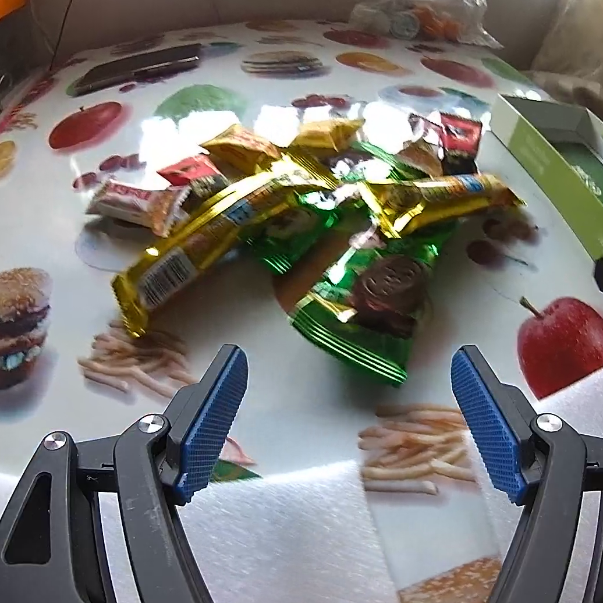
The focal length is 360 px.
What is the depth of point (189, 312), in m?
0.16
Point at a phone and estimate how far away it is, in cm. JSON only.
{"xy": [166, 61], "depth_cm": 34.1}
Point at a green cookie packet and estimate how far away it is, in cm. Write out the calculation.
Position in the image: (363, 311)
Endpoints: (326, 270), (425, 303)
Size in pixels = √((425 − 326)² + (303 − 270)²) = 104 px
True size ≈ 4.9 cm
Depth = focal length × true size / size in pixels = 360 × 4.9 / 104 = 17.0 cm
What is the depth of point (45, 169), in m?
0.22
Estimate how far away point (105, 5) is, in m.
0.38
